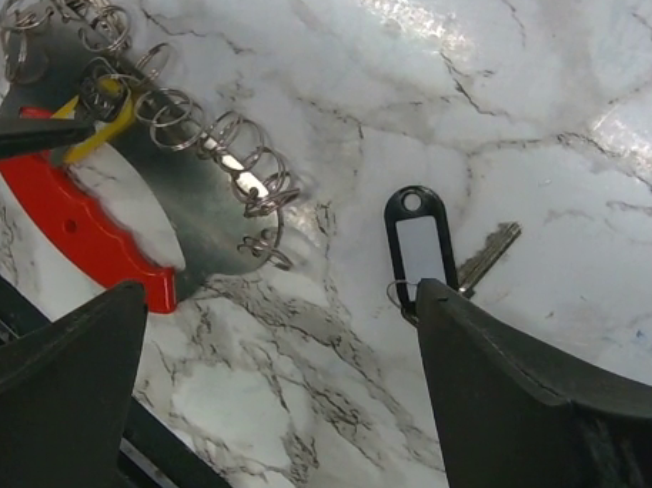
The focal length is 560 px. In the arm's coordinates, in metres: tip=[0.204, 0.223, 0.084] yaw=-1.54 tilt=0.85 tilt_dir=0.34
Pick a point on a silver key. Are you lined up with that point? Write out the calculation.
Silver key: at (472, 271)
Going straight down, the gripper lands at: (346, 256)
Offset right in the image ≈ 0.047 m
Offset up in the image ≈ -0.003 m
Image right, in the arm's axes = (cos(yaw), sin(yaw)) = (cos(-1.54), sin(-1.54)) = (0.031, -1.000)
Image up, in the arm's axes = (-sin(yaw), cos(yaw)) = (1.000, 0.031)
Move = offset right * image right + offset up * image up = 0.047 * (0.031, -1.000) + (-0.003) * (1.000, 0.031) = (-0.002, -0.047) m
Target = tip + move = (0.204, 0.223) + (-0.002, -0.047) = (0.202, 0.176) m
Distance to move = sqrt((-0.002)^2 + (-0.047)^2) = 0.047 m
Lined up (within 0.02 m)? 0.047 >= 0.02, so no
